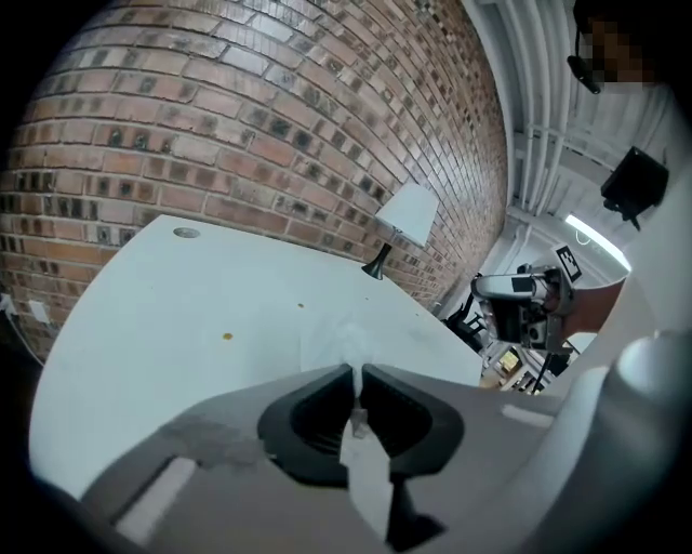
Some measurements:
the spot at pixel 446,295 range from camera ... 227.4 centimetres
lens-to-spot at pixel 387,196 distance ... 60.8 centimetres
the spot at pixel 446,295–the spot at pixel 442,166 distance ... 204.2 centimetres
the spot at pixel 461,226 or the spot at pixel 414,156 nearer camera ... the spot at pixel 414,156
